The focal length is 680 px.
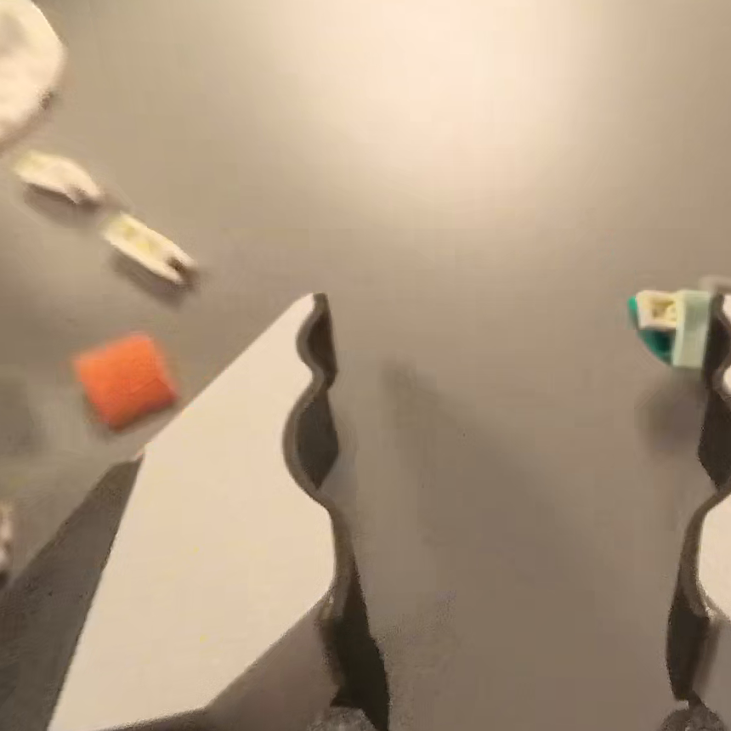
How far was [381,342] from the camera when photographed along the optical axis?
6.71 inches

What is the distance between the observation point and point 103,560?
8.6cm

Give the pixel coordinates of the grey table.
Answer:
[501, 115]

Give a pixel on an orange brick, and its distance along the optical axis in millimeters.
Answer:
(126,376), 174 millimeters

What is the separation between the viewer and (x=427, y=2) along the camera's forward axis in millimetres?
211

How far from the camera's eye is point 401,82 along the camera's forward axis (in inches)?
7.91

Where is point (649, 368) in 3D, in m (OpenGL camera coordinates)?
(0.070, -0.001, -0.154)

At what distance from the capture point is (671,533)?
0.14 metres

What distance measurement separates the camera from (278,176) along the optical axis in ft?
0.64

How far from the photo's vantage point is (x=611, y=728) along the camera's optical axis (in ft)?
0.42

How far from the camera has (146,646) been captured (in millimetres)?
75

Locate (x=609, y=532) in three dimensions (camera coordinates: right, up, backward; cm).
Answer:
(5.5, -3.7, -14.2)
